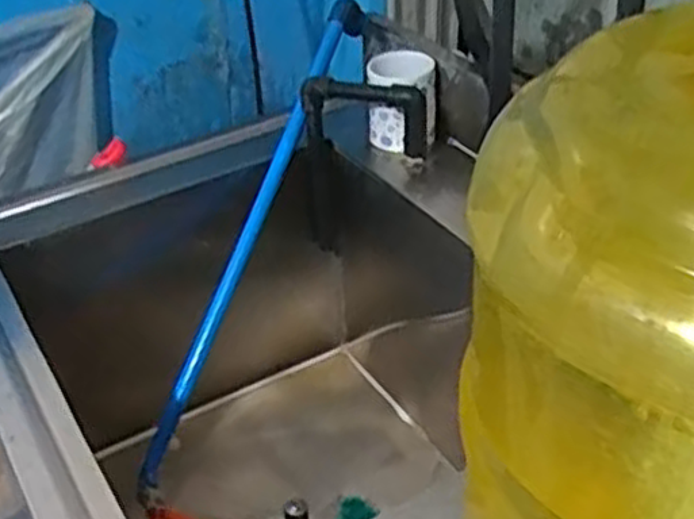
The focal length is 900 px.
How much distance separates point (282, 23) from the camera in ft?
4.185

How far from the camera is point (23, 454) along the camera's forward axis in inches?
28.33

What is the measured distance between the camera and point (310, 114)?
108.3cm

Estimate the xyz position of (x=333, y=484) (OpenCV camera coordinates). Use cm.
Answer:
(-1.8, 30.1, 119.0)

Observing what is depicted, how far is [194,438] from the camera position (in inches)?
48.21

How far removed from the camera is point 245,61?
1.340 metres

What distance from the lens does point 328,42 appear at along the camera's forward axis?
1139 millimetres

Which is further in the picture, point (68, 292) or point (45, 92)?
point (45, 92)

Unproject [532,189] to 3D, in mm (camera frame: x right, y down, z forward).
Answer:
(71, -27, 344)

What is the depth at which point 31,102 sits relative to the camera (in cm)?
117.3

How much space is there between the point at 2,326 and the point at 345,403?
541 millimetres

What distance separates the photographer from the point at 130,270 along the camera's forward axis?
3.602ft

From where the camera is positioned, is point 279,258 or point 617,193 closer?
point 617,193

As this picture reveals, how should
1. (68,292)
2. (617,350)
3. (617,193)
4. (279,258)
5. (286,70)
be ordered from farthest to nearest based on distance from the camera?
(286,70)
(279,258)
(68,292)
(617,193)
(617,350)

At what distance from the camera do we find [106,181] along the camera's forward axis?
3.520ft

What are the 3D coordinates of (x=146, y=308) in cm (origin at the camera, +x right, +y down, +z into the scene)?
(-25.6, 6.3, 113.8)

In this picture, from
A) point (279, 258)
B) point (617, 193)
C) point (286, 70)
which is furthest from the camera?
point (286, 70)

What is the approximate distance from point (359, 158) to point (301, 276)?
0.184 m

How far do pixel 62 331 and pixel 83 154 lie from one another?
29.7 cm

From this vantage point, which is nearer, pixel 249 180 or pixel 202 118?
pixel 249 180

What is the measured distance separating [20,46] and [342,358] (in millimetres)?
617

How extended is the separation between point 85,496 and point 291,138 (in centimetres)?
54.5

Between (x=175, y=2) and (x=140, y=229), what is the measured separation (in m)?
0.362
